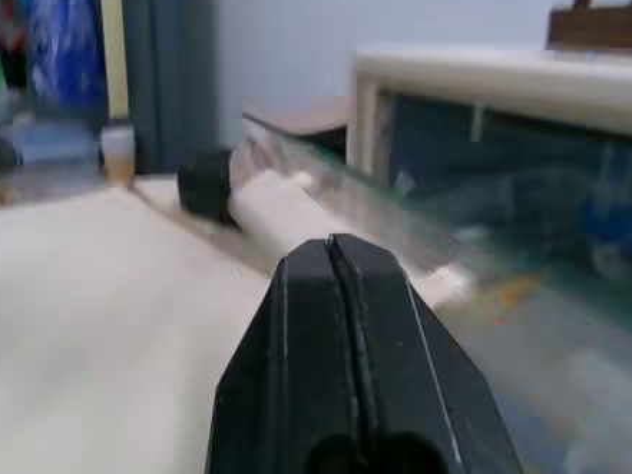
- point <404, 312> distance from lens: 71 millimetres
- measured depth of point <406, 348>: 66 millimetres
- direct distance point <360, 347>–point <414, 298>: 12 millimetres
